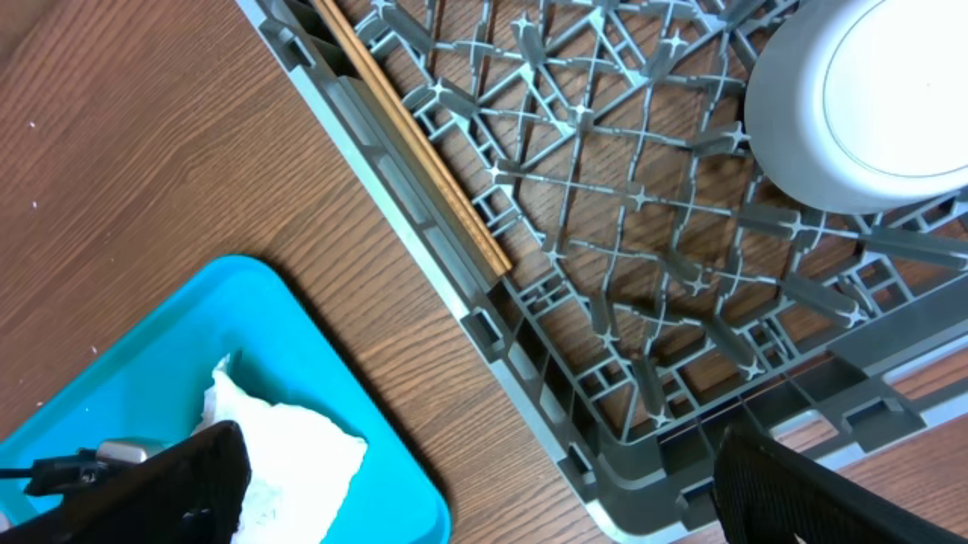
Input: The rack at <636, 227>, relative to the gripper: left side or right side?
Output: right
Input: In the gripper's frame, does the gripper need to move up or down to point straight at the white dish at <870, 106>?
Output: up
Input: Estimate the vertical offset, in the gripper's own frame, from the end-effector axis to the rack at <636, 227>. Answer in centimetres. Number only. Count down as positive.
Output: 4.2
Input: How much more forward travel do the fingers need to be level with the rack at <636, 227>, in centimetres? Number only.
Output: 24.7
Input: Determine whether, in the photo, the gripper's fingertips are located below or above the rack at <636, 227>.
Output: below
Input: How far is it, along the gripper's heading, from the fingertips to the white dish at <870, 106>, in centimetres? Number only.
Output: 14.9
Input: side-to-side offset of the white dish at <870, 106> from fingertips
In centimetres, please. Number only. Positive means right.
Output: 16.8
